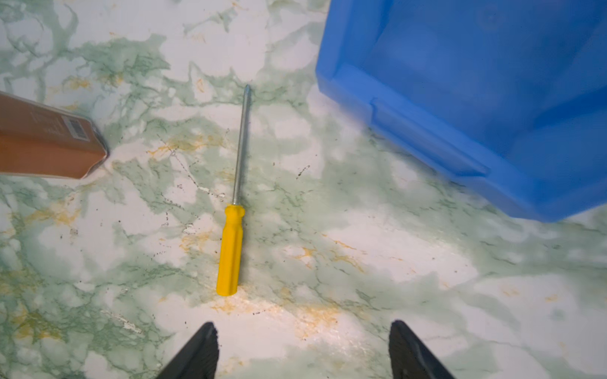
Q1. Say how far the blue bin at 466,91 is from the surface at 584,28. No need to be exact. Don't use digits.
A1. nine centimetres

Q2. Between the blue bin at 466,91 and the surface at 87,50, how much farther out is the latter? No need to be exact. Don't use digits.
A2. three centimetres

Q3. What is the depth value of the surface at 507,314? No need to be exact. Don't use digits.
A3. twenty centimetres

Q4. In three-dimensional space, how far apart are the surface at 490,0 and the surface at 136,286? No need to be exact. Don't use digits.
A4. thirty-seven centimetres

